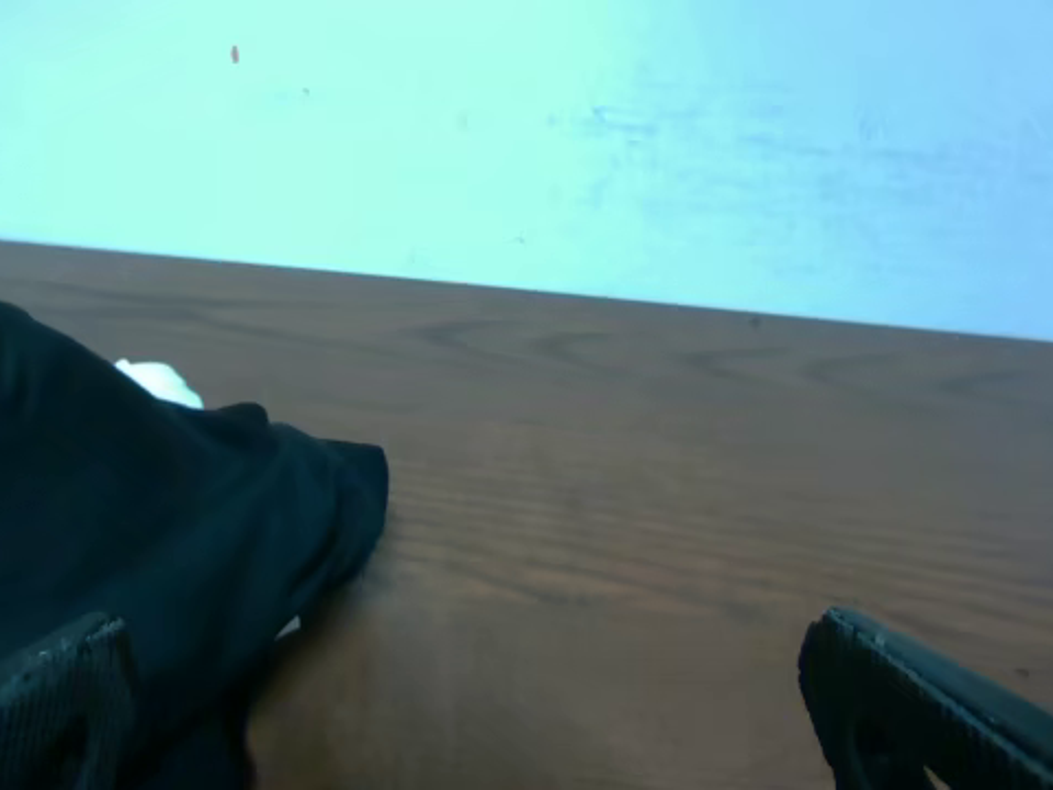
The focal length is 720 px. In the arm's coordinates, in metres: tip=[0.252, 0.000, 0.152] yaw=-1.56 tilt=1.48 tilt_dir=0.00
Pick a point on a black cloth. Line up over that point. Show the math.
Black cloth: at (1, 497)
Going straight down, the gripper lands: below the image
Error right in the image ≈ -0.135 m
Error up in the image ≈ 0.101 m
Image right, in the arm's axes = (cos(yaw), sin(yaw)) = (cos(-1.56), sin(-1.56)) = (0.011, -1.000)
Image up, in the arm's axes = (-sin(yaw), cos(yaw)) = (1.000, 0.011)
Move = error right × image right + error up × image up = -0.135 × (0.011, -1.000) + 0.101 × (1.000, 0.011) = (0.100, 0.136) m
Target = tip + move = (0.252, 0.000) + (0.100, 0.136) = (0.352, 0.136) m
Distance to move = √(0.100² + 0.136²) = 0.169 m
Already lined up (within 0.02 m)? 0.169 ≥ 0.02, so no
